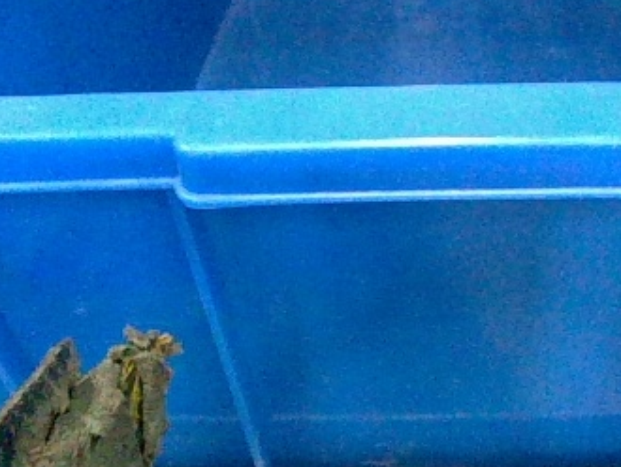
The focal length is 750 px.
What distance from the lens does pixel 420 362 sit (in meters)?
0.21

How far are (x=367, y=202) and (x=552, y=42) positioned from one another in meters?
0.38

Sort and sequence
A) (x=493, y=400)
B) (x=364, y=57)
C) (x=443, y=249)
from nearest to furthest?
(x=443, y=249)
(x=493, y=400)
(x=364, y=57)

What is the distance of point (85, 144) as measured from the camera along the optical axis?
0.16 m

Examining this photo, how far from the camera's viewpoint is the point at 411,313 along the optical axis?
19.7 cm

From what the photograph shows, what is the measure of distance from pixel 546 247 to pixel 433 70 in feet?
1.07

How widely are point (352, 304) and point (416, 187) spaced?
0.179 feet

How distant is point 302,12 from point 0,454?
0.51m

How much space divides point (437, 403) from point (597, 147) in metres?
0.12

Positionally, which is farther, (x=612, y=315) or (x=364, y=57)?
(x=364, y=57)

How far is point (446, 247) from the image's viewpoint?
0.18 meters

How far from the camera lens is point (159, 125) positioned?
15.6 centimetres

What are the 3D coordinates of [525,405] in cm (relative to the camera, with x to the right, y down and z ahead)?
(6.6, 5.3, 22.5)

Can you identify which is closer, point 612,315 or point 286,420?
point 612,315

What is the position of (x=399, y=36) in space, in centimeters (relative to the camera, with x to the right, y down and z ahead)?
(6.3, -13.8, 51.6)

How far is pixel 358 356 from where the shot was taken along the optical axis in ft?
0.70

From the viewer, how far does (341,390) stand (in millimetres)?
227

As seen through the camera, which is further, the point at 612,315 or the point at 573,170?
the point at 612,315

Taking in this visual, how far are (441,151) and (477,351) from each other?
8.4 cm

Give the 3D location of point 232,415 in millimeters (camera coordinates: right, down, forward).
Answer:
(-23, 56, 242)

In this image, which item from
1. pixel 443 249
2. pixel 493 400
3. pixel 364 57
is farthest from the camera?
pixel 364 57

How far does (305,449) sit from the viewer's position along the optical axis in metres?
0.25

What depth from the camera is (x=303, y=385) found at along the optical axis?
0.23 meters
